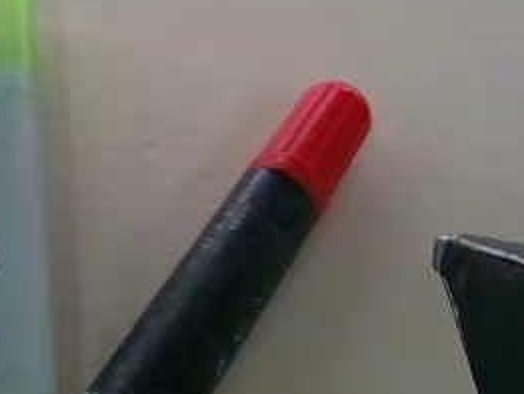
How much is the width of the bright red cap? around 1.5 centimeters
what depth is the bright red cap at around 15.8 centimeters
